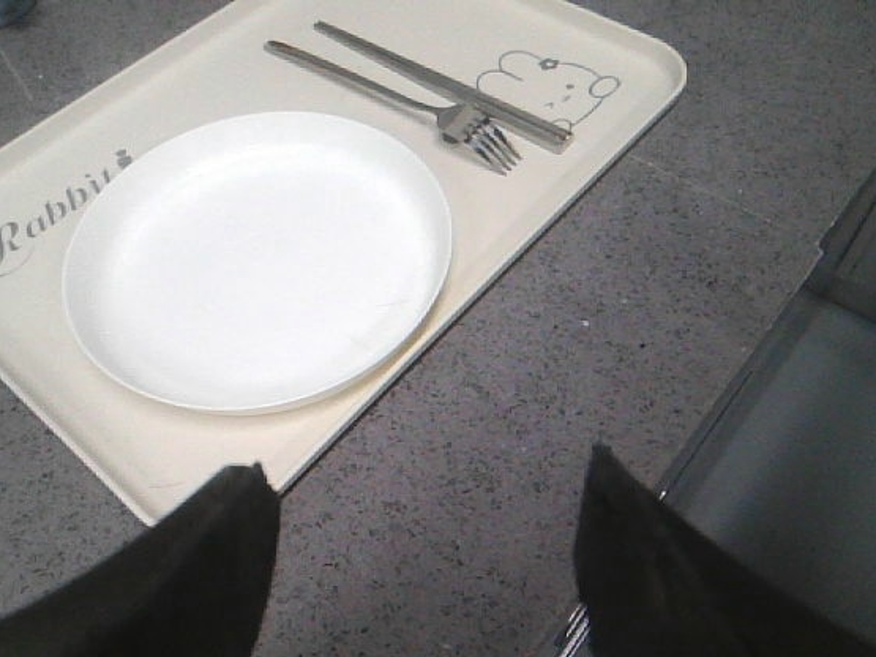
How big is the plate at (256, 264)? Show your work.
Real span ≈ 18.3 cm
Edges: (65, 262), (449, 262)
Span in pixels = 449 - 65 = 384 px
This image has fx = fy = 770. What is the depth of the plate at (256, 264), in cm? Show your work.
Distance from the camera = focal length · real span / span in pixels = 770 · 18.3 / 384 = 36.7 cm
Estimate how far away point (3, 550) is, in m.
0.314
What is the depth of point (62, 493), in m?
0.326
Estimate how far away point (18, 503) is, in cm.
32.5
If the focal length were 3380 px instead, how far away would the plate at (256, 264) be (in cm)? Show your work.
Distance from the camera = focal length · real span / span in pixels = 3380 · 18.3 / 384 = 161.1 cm
